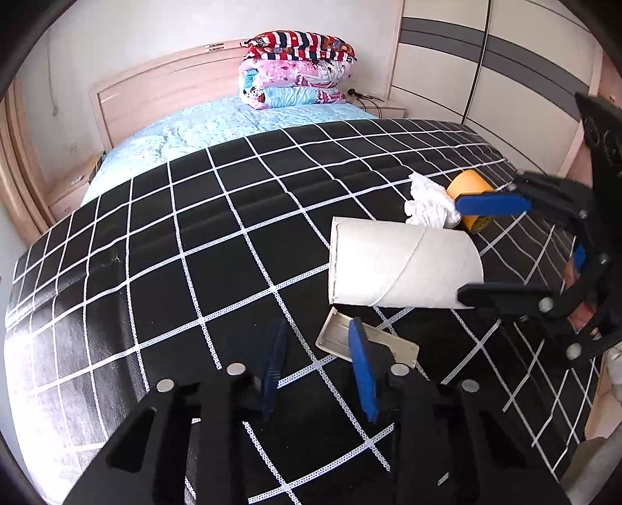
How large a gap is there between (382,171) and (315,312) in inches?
6.74

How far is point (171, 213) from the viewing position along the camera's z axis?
172mm

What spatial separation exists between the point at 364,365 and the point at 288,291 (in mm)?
71

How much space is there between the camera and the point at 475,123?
124.2 centimetres

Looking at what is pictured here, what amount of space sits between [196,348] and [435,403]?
0.118 meters

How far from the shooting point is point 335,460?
88mm

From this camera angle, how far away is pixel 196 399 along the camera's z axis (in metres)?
0.063

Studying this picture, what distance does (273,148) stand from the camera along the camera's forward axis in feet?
0.782

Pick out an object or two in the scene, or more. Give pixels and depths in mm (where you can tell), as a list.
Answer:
- grey cardboard tube (400, 268): 124 mm
- yellow tape roll (469, 187): 169 mm
- flat beige box (393, 348)
- wardrobe (486, 58)
- black grid bedcover (194, 233): 162 mm
- crumpled white tissue (428, 206): 164 mm

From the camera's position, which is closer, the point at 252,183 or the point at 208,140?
the point at 252,183

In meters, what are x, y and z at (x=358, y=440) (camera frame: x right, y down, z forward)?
(0.021, 0.088, 0.094)

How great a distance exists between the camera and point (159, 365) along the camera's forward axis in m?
0.105

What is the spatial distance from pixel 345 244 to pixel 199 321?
0.094 meters

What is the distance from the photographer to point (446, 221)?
0.540 feet

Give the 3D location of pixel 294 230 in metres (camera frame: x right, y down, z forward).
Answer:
(-0.016, -0.025, 0.171)

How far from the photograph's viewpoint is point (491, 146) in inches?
14.37

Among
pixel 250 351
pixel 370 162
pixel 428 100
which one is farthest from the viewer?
pixel 428 100

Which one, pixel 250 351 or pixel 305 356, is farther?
pixel 305 356
